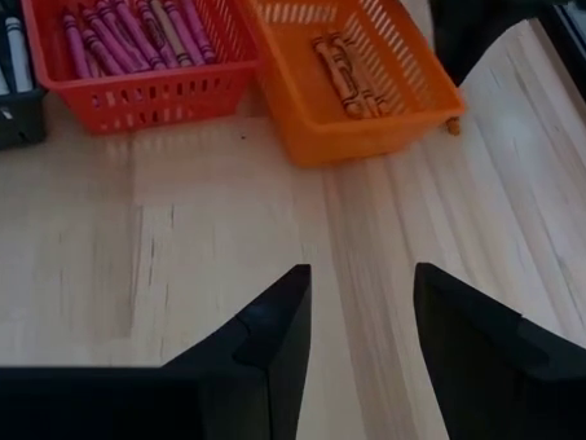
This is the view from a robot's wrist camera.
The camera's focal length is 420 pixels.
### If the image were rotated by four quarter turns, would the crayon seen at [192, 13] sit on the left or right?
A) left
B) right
A

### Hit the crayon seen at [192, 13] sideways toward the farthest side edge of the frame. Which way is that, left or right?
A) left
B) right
B

